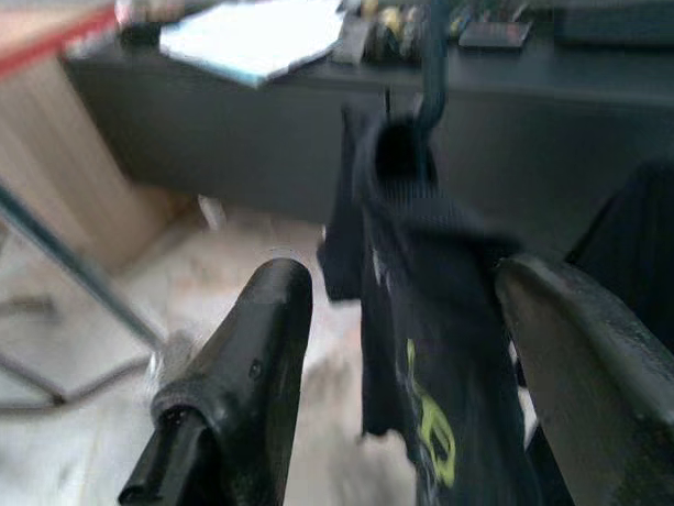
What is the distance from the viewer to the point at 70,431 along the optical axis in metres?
0.935

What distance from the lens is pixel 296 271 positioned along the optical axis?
90 millimetres

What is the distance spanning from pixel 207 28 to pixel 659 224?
827 mm

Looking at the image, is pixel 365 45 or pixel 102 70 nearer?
pixel 365 45

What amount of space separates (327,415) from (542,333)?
0.876 metres

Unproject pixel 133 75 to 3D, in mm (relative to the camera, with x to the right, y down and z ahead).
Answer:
(-415, -363, 893)

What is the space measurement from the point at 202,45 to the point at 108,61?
10.28 inches

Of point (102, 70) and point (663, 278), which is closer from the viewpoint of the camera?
point (663, 278)

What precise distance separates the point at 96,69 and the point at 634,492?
112.8 centimetres

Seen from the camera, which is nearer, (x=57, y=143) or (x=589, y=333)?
(x=589, y=333)

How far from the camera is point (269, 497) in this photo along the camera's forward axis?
0.066 m

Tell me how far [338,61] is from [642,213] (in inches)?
22.52

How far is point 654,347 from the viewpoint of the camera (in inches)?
2.51

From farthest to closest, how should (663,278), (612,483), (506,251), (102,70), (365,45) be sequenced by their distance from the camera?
1. (102,70)
2. (365,45)
3. (663,278)
4. (506,251)
5. (612,483)

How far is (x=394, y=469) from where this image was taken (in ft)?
2.666

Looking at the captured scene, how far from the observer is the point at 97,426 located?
0.937 m

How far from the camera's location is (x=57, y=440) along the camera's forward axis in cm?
92.6

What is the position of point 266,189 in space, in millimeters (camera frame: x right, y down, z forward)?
(-150, -135, 940)

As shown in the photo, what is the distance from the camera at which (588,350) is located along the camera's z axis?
0.066 metres

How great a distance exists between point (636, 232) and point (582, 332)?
0.820ft

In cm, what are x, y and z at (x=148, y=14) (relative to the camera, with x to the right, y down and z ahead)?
(-43.0, -54.5, 99.7)

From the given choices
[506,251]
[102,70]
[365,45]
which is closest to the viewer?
[506,251]

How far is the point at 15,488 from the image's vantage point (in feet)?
2.853
